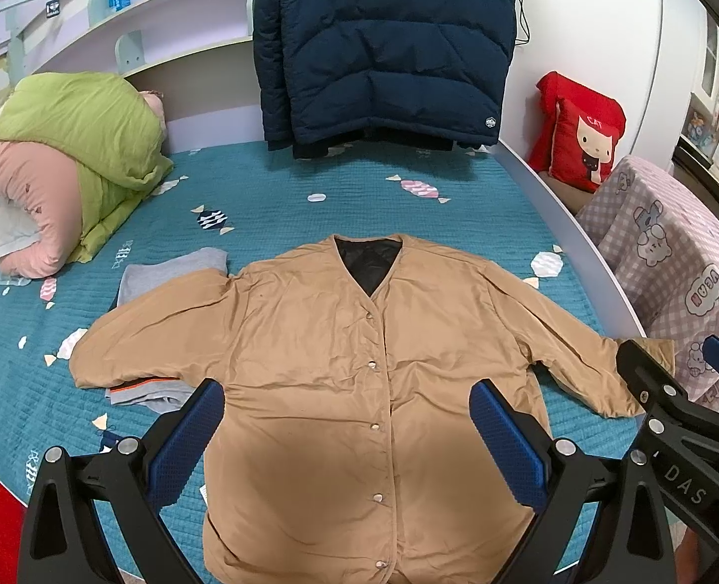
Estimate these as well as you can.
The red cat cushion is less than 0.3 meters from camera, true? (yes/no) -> No
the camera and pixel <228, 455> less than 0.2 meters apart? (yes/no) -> No
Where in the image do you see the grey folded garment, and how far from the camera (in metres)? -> <163, 271>, 0.475 meters
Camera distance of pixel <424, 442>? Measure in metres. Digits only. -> 0.328
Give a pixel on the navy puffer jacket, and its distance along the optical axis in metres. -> <382, 54>, 0.503 meters
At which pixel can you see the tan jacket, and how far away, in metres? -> <348, 373>, 0.385 meters
